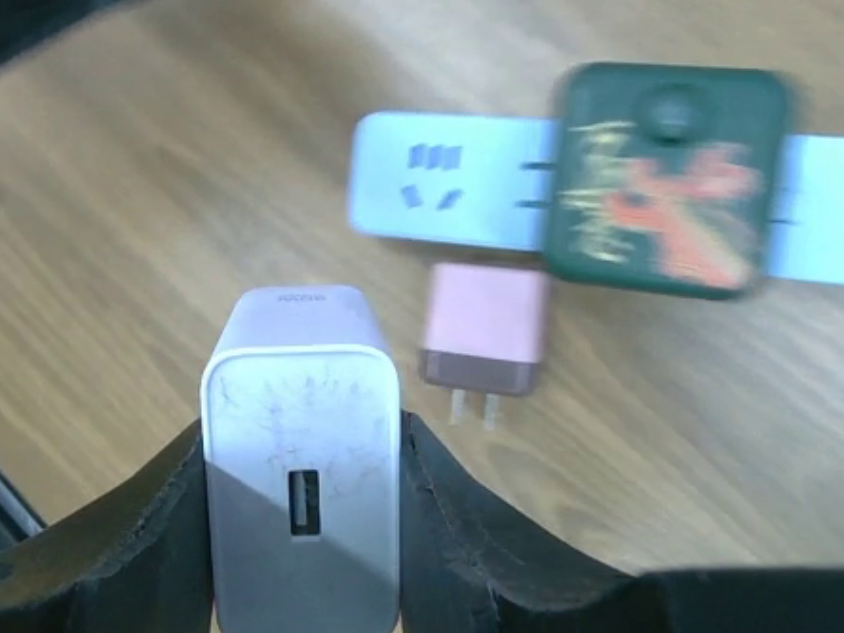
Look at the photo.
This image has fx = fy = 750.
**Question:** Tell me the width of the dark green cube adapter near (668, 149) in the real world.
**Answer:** My estimate is 2.0 in.

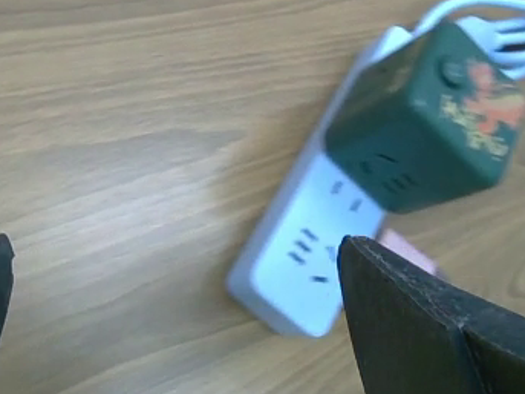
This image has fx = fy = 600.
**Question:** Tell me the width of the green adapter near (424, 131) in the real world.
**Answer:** My estimate is 2.9 in.

